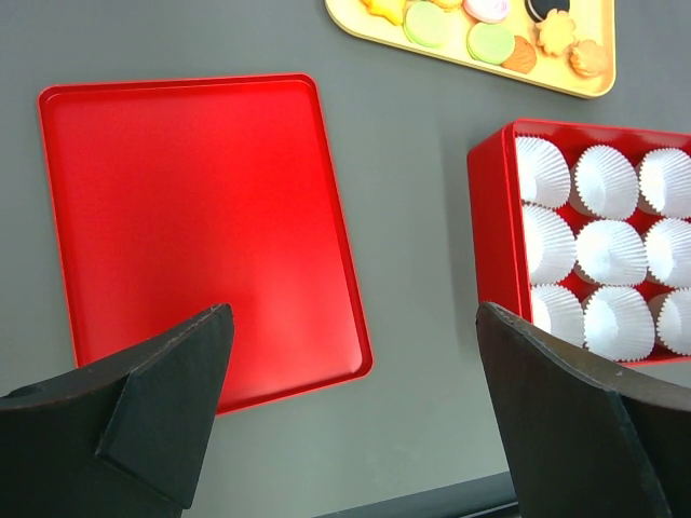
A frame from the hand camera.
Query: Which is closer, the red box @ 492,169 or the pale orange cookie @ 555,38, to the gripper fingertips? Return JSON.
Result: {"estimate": "red box"}
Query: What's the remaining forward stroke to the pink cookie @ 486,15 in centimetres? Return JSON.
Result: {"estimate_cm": 34.4}
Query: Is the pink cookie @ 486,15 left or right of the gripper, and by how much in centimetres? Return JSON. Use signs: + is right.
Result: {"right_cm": 12.2}
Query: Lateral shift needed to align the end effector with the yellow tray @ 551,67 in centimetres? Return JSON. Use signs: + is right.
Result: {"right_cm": 19.7}
